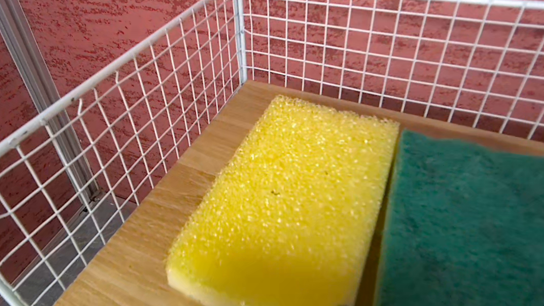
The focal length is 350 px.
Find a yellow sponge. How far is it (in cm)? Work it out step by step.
Location: (287, 217)
Endpoints: (208, 190), (368, 249)
Apparent size = sqrt((368 - 208)**2 + (249 - 190)**2) = 171 px
Physical size ~ 6.6 cm
Depth = focal length * physical size / apparent size = 350 * 6.6 / 171 = 13.5 cm
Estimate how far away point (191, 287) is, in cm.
12.9
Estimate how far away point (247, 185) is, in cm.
15.3
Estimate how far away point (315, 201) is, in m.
0.144
